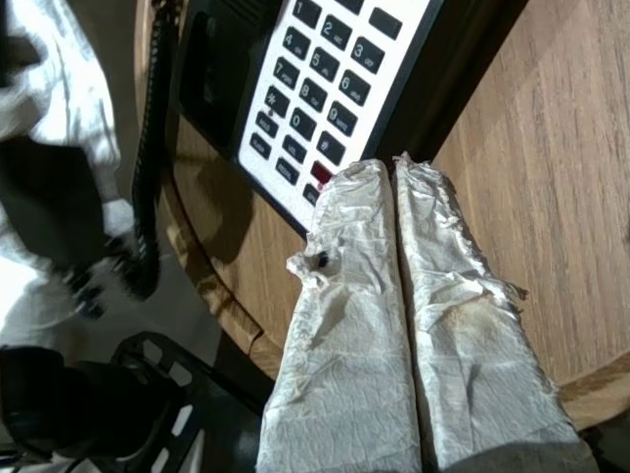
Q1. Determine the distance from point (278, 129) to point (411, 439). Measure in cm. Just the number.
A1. 25.6

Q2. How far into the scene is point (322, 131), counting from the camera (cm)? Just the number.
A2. 28.9

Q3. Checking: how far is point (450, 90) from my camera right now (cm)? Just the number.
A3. 27.3

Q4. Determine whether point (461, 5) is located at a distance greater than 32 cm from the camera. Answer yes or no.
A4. No

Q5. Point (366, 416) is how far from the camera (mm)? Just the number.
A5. 72

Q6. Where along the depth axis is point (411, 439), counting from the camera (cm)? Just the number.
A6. 7.0

